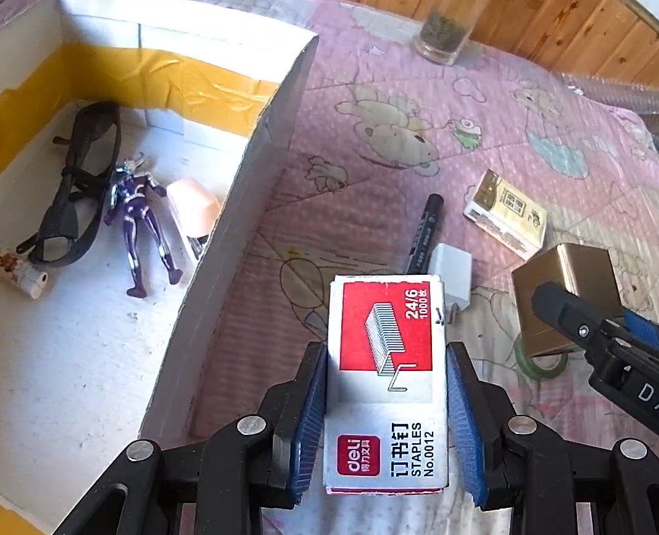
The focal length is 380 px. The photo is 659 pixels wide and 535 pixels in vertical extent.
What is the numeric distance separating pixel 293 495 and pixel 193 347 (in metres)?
0.08

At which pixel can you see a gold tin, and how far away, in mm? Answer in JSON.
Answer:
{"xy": [592, 272], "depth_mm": 161}

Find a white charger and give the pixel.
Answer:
[451, 278]

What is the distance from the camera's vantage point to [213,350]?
21.4 centimetres

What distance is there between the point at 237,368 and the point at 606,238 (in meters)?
0.41

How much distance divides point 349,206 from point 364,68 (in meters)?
0.20

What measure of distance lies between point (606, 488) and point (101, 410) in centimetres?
23.2

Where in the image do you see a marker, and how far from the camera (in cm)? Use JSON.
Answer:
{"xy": [424, 232], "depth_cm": 27.7}

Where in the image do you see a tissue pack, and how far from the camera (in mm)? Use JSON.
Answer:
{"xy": [506, 213], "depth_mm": 291}

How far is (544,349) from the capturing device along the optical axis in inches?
6.60

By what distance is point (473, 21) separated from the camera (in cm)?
38.8

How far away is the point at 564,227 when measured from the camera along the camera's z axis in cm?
34.2

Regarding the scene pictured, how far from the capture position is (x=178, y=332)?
0.10 m

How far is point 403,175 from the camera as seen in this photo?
0.32 metres

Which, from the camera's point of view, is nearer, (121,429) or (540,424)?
(540,424)

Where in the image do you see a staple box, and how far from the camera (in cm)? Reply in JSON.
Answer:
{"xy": [387, 376], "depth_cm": 10.9}

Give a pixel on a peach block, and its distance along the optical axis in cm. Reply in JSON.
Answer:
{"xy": [194, 207], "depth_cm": 20.9}

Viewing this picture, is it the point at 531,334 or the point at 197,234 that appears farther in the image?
the point at 197,234

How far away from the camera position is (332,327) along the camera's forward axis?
0.393 ft

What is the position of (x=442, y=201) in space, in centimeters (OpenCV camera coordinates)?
(9.2, -5.4, 29.9)

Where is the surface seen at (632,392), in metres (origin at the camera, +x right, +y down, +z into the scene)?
(0.097, 0.043, 0.090)

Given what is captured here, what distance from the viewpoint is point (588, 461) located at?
6.2cm

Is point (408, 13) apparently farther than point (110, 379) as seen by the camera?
Yes
